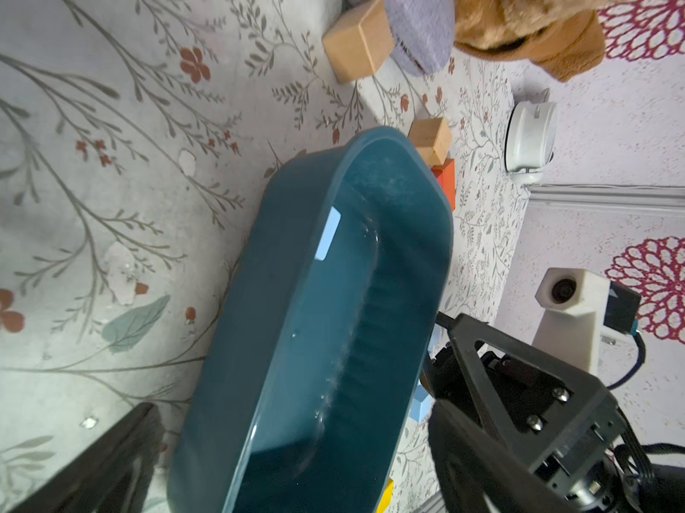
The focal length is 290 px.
Prompt: Is the tan cube seen at (x=359, y=43) right of the gripper or left of it?
Response: right

Prompt: How far to go forward till I'm level with the tan cube seen at (x=359, y=43)?
Response: 14.6 centimetres

Prompt: What vertical correction in the tool frame aligns the tool tip with the tan cube seen at (x=359, y=43)?
Response: up 11.6 centimetres

